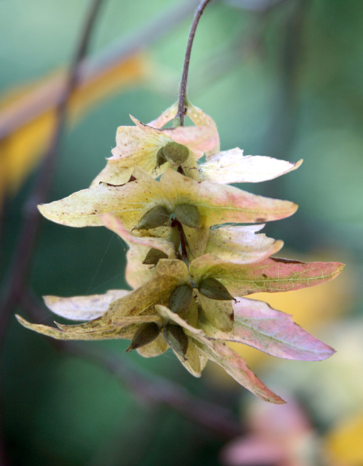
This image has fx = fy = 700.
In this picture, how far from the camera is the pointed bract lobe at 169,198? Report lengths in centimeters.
14.9 centimeters from the camera.

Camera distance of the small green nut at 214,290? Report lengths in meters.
Depth: 0.147 meters.

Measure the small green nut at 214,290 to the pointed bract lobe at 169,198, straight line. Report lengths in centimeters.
Looks like 2.2 centimeters.

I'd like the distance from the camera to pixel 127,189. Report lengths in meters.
Estimated at 0.146 meters.

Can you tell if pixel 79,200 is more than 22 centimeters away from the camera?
Nope

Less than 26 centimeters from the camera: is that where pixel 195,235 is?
Yep

